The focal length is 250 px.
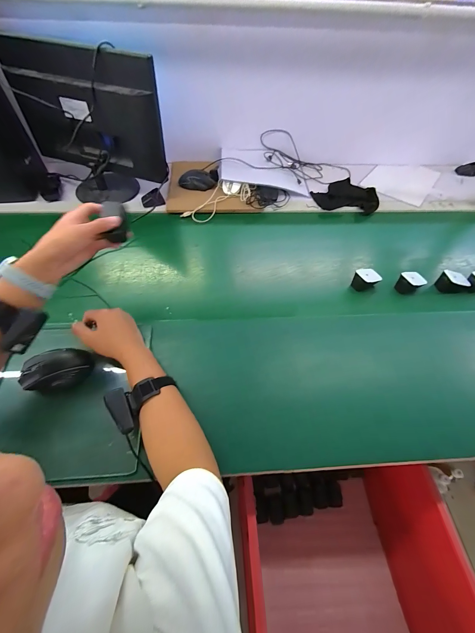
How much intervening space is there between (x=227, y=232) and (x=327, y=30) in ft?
1.871

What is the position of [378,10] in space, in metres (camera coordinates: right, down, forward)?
(0.349, -0.757, 0.626)

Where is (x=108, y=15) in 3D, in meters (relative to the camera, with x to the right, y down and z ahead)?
(-0.331, -0.770, 0.649)

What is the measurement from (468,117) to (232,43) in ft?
2.587

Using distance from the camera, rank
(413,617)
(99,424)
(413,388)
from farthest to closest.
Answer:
(413,617), (413,388), (99,424)

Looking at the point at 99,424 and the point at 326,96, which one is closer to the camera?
the point at 99,424

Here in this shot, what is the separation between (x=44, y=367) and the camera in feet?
1.503

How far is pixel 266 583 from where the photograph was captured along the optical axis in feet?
2.192

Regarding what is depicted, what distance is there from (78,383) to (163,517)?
31.5 cm

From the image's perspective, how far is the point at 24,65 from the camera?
2.122 ft

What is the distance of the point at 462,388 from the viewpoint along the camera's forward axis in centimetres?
53.0

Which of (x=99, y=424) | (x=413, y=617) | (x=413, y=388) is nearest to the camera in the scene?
(x=99, y=424)

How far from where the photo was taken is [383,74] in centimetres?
73.2

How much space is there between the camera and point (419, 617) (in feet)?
2.261

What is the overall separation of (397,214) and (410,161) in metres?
0.333

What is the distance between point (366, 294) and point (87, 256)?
0.618 metres

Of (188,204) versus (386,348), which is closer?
(386,348)

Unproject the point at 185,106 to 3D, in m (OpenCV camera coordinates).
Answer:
(-0.174, -0.696, 0.841)

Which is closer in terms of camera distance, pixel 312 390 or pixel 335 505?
pixel 312 390

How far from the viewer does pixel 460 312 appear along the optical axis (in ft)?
1.981

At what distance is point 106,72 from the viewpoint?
601 mm

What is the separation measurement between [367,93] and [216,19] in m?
0.474

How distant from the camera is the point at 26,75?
659 millimetres
